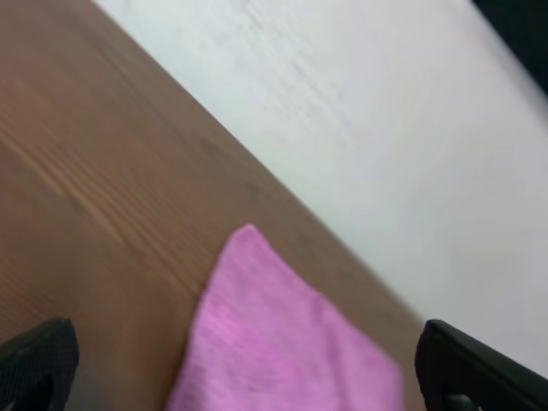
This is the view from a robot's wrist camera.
Which way and how far, on each of its three axes, should the hand travel to reach the cloth at (280, 355)?
Answer: About 3.6 centimeters to the right, 21.3 centimeters down and 18.5 centimeters forward.
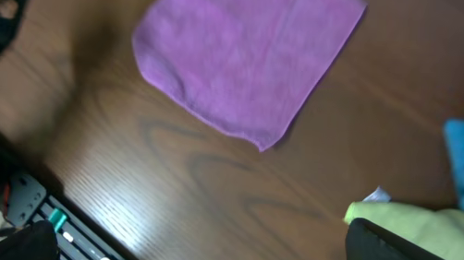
Which way and how far, on each of its three axes, should the hand travel to reach the purple cloth at (241, 33)?
Answer: About 6.9 centimeters to the right, 1.6 centimeters up and 43.3 centimeters forward.
